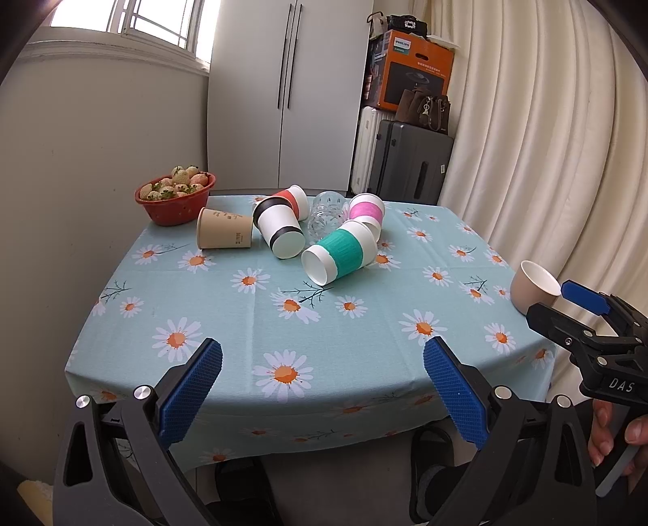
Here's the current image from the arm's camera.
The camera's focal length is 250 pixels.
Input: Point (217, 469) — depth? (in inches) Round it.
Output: 16 in
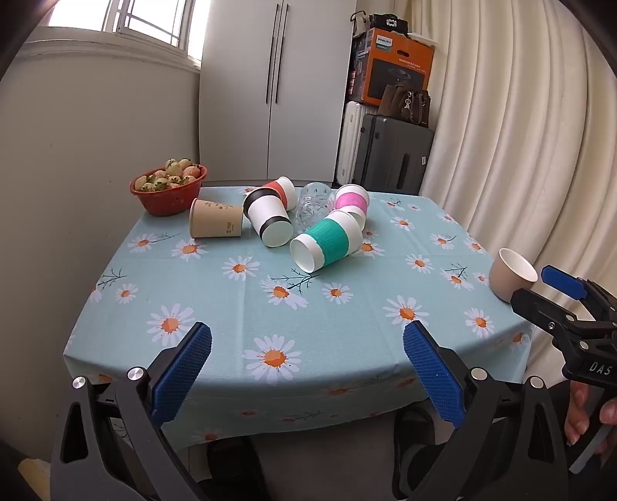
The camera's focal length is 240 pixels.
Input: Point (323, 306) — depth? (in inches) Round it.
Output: 12 in
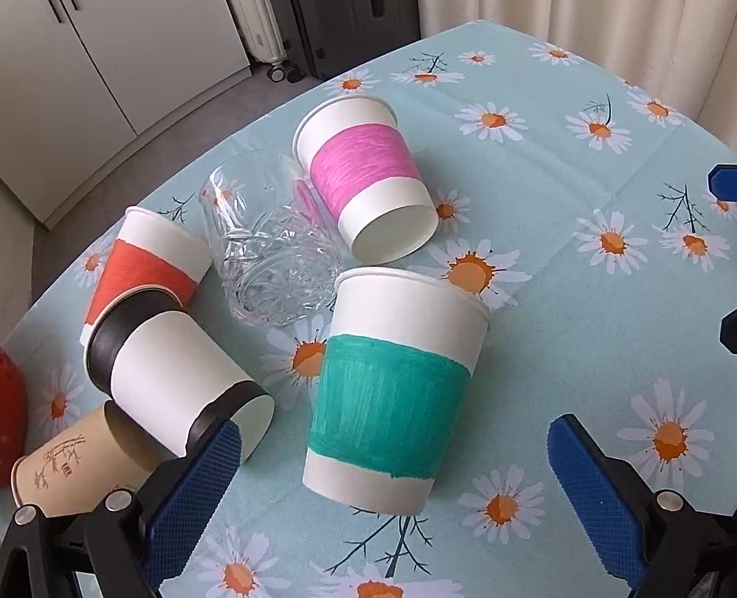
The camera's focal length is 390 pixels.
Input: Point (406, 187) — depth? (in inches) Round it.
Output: 8 in
